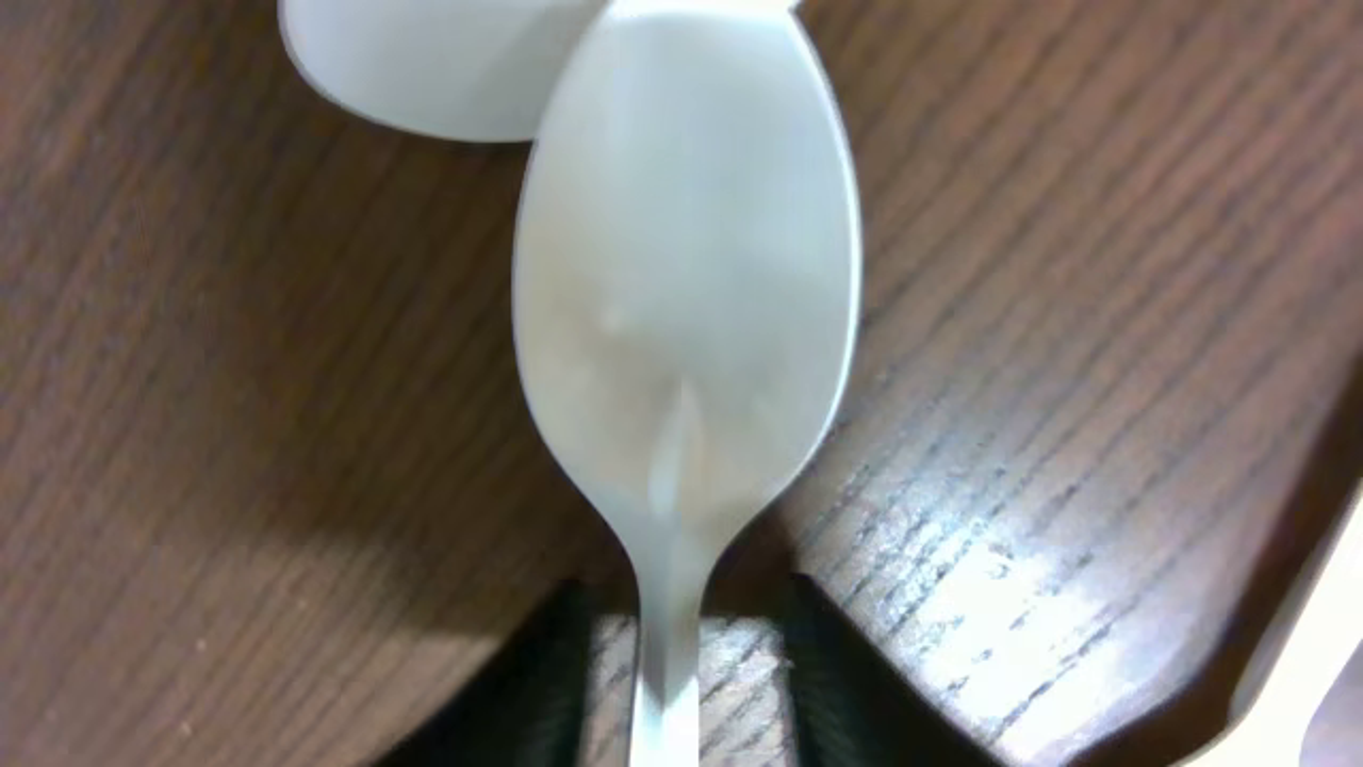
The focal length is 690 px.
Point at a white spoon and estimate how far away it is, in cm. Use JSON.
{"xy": [688, 286], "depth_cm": 7.9}
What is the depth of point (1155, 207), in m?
0.08
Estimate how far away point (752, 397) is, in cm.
8.2
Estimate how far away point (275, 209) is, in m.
0.09
